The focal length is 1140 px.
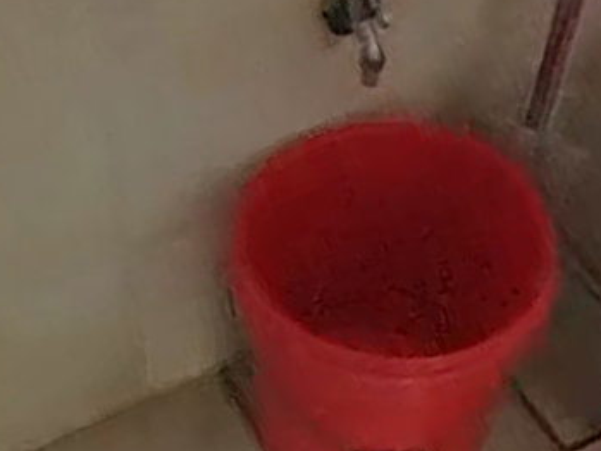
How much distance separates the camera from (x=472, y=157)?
1248mm

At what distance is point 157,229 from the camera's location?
3.987 ft

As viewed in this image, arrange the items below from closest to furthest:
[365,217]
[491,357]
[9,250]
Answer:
[491,357] < [9,250] < [365,217]

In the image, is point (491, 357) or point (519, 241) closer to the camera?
point (491, 357)

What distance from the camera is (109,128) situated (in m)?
1.085

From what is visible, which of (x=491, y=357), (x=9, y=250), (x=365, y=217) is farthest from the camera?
(x=365, y=217)

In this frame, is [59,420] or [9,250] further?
[59,420]

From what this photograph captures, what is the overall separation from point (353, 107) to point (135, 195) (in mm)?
256

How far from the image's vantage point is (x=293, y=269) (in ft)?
4.032

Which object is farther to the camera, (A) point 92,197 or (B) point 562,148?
(B) point 562,148

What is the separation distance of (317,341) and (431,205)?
272 mm

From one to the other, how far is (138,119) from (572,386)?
1.959 ft

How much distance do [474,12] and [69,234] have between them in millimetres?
477

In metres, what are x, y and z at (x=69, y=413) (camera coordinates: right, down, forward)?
(-0.272, 0.222, 1.322)

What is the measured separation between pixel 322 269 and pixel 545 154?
273 millimetres

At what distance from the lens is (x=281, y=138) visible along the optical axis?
1221mm

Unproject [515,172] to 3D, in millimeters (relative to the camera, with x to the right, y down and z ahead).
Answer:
(234, -57, 1257)

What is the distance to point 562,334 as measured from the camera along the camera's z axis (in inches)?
51.76

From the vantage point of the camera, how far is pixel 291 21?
1107mm

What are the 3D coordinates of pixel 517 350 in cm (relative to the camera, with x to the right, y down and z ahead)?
(19.6, 11.3, 104.2)

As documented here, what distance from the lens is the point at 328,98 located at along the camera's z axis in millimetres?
1213

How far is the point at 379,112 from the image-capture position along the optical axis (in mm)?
1244

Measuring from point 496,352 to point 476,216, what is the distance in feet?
0.902
